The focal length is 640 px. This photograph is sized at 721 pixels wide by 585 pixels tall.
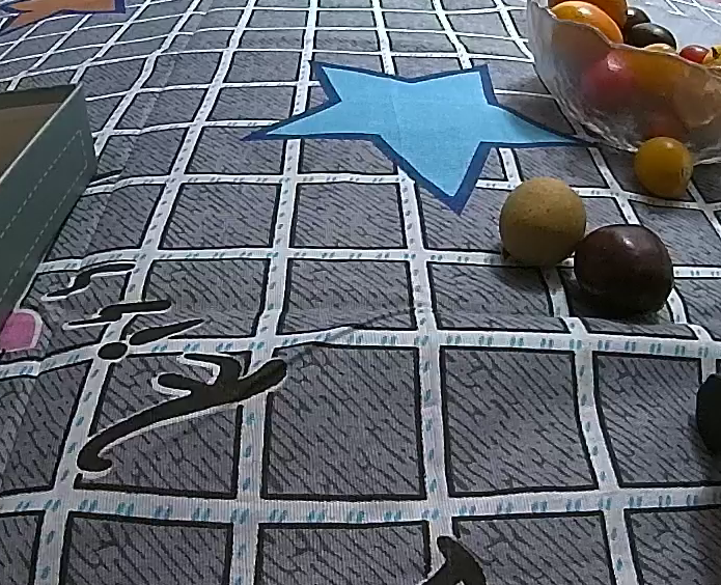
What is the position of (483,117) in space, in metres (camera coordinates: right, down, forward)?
(0.051, -0.075, 0.260)

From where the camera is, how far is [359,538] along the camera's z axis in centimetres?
11.8

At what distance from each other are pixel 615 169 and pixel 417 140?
3.07 inches

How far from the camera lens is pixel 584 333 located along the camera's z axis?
161 mm

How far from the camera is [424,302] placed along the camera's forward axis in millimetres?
171

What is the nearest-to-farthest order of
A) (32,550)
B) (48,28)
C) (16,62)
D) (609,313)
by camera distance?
(32,550) → (609,313) → (16,62) → (48,28)

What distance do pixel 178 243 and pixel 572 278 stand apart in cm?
11.6

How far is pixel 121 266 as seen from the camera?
17.7 centimetres

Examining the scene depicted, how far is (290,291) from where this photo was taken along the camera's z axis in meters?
0.171

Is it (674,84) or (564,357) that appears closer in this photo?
(564,357)

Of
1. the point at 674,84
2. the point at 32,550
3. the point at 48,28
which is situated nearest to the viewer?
the point at 32,550

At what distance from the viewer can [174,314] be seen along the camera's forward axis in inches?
6.45

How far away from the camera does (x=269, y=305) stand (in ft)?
0.547

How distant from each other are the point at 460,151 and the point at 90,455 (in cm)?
16.9

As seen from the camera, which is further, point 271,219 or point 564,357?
point 271,219

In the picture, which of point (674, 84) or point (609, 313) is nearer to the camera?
point (609, 313)

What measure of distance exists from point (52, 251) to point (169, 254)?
0.042 m

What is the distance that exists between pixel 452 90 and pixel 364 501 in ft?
0.690

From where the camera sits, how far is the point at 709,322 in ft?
0.572

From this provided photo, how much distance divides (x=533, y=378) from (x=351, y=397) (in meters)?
0.045

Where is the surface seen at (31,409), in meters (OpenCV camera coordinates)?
(-0.079, 0.025, 0.137)

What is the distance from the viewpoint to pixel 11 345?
0.509 ft

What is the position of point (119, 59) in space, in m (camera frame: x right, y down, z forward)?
(-0.124, -0.129, 0.309)
